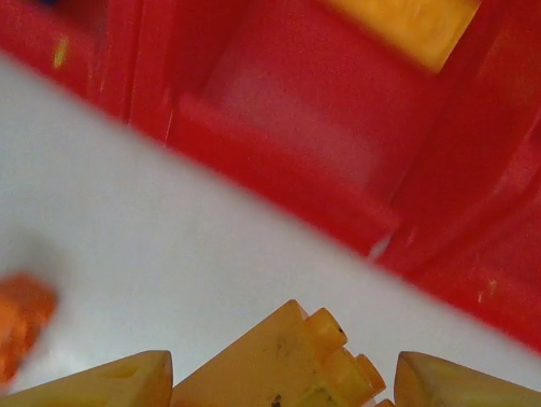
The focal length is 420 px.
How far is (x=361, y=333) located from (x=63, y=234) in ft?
0.468

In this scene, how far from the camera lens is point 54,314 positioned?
0.188 m

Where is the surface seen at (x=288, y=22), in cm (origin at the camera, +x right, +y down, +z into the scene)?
(0.8, -8.0, 18.9)

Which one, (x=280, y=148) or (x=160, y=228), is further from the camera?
(x=160, y=228)

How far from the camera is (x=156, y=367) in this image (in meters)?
0.081

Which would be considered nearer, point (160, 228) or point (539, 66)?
point (539, 66)

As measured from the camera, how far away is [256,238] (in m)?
0.192

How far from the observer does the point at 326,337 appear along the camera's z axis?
3.32 inches

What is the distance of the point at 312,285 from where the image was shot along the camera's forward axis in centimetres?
19.3

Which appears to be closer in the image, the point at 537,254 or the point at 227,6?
the point at 227,6

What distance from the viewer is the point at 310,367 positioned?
7.2cm

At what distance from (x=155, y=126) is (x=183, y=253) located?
6.3cm

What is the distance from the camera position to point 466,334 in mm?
196

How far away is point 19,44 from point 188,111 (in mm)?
66

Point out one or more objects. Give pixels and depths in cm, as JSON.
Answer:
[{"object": "yellow brick", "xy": [261, 389], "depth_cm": 7.5}, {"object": "red tray", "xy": [282, 184], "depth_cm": 15.3}]

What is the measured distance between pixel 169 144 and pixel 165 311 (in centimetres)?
7.9

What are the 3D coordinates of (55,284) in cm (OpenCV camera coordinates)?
(-9.6, 3.6, 18.9)

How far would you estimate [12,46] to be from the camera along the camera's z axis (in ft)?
0.504
